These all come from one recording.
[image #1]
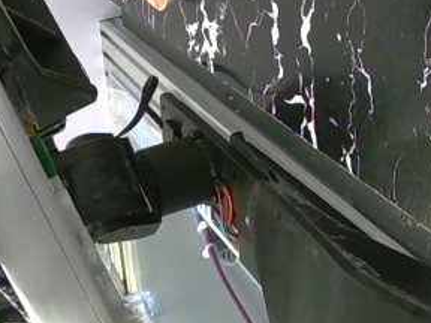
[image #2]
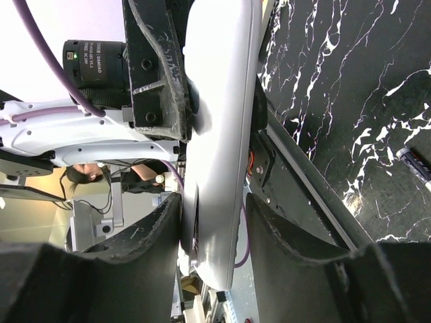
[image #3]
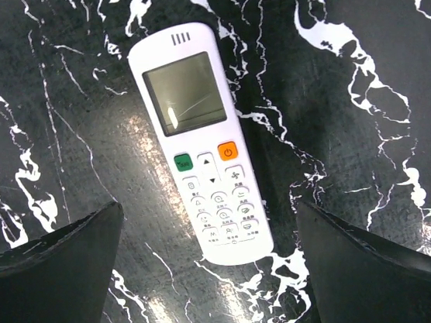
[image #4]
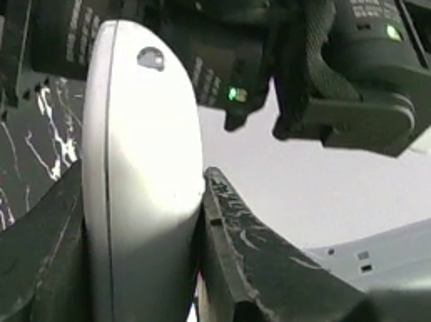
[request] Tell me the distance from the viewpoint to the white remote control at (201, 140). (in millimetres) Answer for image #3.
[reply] Approx. 167 mm.
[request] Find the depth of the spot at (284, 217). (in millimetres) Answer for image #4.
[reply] Approx. 865 mm.
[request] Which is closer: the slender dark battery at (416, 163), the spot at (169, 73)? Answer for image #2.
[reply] The spot at (169, 73).
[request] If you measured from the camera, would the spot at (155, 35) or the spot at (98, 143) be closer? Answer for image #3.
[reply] The spot at (155, 35).
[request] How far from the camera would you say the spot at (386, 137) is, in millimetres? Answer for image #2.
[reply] Approx. 232 mm.
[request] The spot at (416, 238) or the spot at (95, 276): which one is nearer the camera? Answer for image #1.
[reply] The spot at (95, 276).
